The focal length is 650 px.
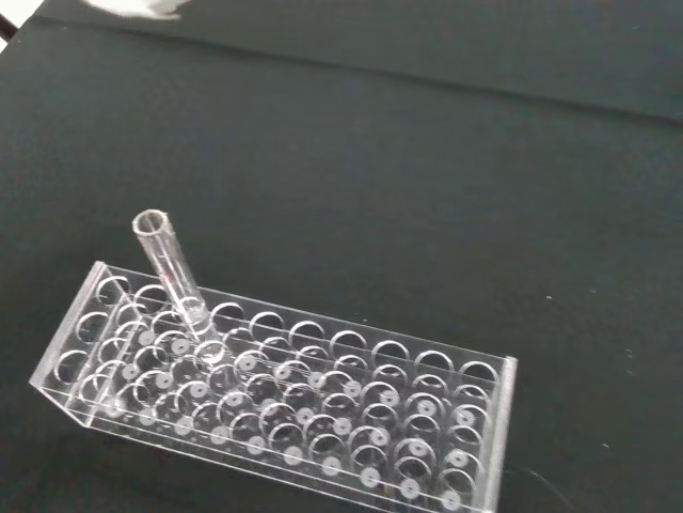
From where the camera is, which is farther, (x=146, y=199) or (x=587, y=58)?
(x=587, y=58)

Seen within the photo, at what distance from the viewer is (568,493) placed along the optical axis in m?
0.380

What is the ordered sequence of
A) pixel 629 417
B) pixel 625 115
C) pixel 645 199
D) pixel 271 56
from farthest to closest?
pixel 271 56 > pixel 625 115 > pixel 645 199 > pixel 629 417

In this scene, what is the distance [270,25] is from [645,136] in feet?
1.125

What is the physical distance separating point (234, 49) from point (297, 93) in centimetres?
8.3

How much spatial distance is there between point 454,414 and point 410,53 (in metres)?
0.334

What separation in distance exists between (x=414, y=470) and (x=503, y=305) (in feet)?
0.425

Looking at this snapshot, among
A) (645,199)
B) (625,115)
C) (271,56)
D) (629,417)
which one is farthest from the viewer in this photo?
(271,56)

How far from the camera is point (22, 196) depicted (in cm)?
51.4

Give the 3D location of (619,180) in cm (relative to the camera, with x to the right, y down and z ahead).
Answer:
(20.9, -5.9, 50.0)

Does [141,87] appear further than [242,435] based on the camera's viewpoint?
Yes

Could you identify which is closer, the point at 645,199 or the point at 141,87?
the point at 645,199

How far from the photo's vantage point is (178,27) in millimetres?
616

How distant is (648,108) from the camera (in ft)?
1.764

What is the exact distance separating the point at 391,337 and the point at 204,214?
206mm

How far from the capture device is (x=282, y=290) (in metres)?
0.460

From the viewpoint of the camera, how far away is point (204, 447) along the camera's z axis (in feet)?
1.317

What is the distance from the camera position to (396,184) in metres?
0.507

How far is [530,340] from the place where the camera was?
432 millimetres

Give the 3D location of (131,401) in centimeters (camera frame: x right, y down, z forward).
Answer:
(-13.6, 9.2, 41.8)

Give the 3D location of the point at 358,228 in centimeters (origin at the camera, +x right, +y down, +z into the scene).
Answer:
(1.0, -2.2, 48.6)

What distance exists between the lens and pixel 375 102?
555mm

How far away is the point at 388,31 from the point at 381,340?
13.70 inches
